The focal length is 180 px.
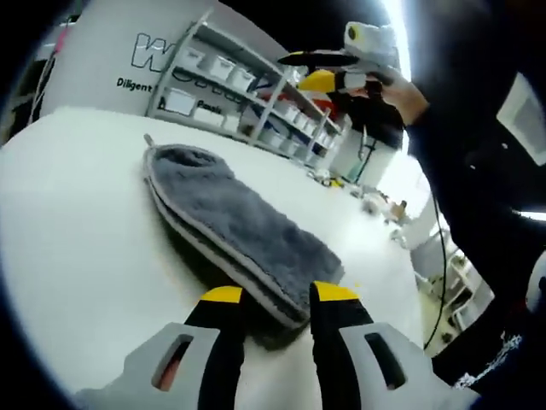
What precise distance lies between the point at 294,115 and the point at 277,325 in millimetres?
3239

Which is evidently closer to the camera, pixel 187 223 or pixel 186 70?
pixel 187 223

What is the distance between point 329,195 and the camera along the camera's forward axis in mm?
904

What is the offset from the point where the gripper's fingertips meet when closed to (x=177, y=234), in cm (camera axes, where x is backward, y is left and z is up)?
(-4.6, 10.2, 1.8)

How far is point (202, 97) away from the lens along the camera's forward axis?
87.90 inches

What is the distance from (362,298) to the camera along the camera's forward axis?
0.707 ft

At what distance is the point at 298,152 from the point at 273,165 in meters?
3.128

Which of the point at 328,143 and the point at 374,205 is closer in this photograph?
the point at 374,205

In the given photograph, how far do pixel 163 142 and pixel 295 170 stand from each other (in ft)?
2.758

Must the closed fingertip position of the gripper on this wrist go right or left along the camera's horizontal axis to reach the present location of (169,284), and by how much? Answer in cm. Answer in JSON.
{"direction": "left", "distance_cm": 8.2}

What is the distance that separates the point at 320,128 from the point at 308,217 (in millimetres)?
3520

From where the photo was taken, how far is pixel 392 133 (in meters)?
4.166

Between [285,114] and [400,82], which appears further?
[285,114]

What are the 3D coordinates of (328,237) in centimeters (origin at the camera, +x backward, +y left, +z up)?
(-36.7, -11.2, -7.1)

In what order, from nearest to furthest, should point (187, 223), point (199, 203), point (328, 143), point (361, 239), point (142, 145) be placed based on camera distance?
1. point (187, 223)
2. point (199, 203)
3. point (142, 145)
4. point (361, 239)
5. point (328, 143)

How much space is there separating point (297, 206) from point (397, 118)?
182.06 inches

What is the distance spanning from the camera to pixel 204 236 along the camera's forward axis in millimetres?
137

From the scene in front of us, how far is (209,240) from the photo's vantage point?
0.444ft

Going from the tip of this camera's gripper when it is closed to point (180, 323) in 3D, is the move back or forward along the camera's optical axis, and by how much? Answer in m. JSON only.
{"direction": "back", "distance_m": 0.031}

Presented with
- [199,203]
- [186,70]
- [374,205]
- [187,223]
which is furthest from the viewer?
[186,70]

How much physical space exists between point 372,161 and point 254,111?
4.121 metres

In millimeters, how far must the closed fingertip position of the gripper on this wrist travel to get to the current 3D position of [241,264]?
23

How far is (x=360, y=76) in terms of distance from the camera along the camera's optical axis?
0.203m

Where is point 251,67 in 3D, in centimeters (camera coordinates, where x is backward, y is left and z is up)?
(-228.8, 39.9, 219.1)

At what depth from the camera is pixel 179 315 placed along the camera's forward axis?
0.098 meters

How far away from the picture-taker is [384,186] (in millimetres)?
4889

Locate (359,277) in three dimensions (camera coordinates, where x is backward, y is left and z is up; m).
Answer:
(-0.271, -0.145, -0.126)
